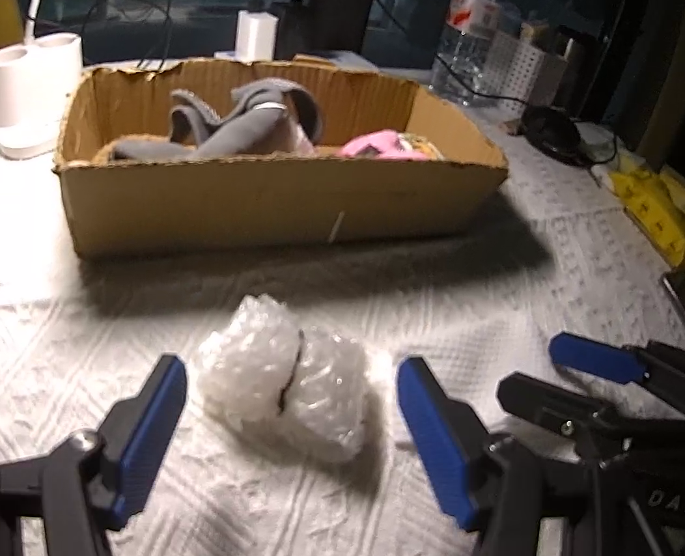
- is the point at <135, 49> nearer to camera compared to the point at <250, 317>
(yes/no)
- no
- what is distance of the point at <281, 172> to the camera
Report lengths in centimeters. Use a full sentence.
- From the viewpoint of this photo, the point at <281, 172> is 17.5 centimeters away.
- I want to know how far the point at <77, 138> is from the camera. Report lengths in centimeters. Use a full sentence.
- In camera coordinates, the point at <77, 138> has a depth of 17.9 centimeters.
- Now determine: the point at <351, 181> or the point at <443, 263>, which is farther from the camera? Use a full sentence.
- Of the point at <351, 181> and the point at <443, 263>, the one farther from the camera is the point at <443, 263>.
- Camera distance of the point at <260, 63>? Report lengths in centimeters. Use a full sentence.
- The depth of the point at <260, 63> is 24.9 centimeters.
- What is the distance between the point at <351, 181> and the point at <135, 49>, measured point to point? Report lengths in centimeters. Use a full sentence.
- As the crow flies, the point at <351, 181> to the point at <135, 49> is 42.7 centimeters.
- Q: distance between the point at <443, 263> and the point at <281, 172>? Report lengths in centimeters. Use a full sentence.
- distance from the point at <443, 263> to the point at <281, 172> is roughly 12.8 centimeters
